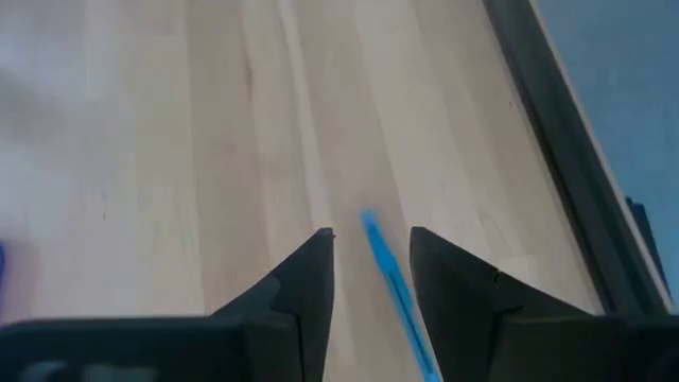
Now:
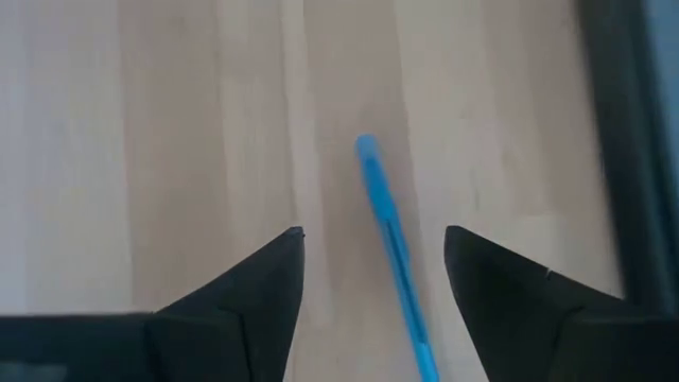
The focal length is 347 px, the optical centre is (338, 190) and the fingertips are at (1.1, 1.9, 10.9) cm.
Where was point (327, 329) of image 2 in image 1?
[352, 367]
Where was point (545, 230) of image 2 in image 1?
[526, 269]
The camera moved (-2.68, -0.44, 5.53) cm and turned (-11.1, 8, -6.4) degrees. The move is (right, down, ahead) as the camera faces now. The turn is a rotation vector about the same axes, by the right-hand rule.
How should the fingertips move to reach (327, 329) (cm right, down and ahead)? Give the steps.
Match in image 1: (352, 367)
Lens distortion: small
Without the rotation = (352, 367) rotated by (11.1, -8, 6.4) degrees = (289, 288)
Shift in y = 288 - 329 = -41 px
Pixels from centre = 288 - 190 = 98 px
Depth = (focal length · move down - pixels from centre · move ahead) / shift = (347 · (-0.44) - 98 · 5.53) / (-41) = (-152.68 - 541.94) / (-41) = -694.62 / (-41) = 16.9 cm
Right of the camera = (x - centre x) · depth / focal length = (327 - 338) · 16.9 / 347 = -0.5 cm
Down from the camera = (y - centre y) · depth / focal length = (329 - 190) · 16.9 / 347 = 6.8 cm
Offset = (right, down, depth) - fingertips = (-0.5, 6.8, 16.9) - (1.1, 1.9, 10.9) = (-1.6, 4.9, 6.0) cm
Would the fingertips close on that exact spot? no
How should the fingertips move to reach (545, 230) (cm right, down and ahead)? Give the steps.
Match in image 1: (526, 269)
Lens distortion: small
Without the rotation = (526, 269) rotated by (11.1, -8, 6.4) degrees = (458, 214)
Shift in x = 458 - 545 = -87 px
Pixels from centre = 458 - 338 = 120 px
Depth = (focal length · move right - pixels from centre · move ahead) / shift = (347 · (-2.68) - 120 · 5.53) / (-87) = (-929.96 - 663.6) / (-87) = -1593.56 / (-87) = 18.3 cm
Right of the camera ≈ 11.1 cm
Down from the camera ≈ 2.1 cm
Offset = (right, down, depth) - fingertips = (11.1, 2.1, 18.3) - (1.1, 1.9, 10.9) = (10.0, 0.2, 7.4) cm
Would the fingertips close on that exact spot? no
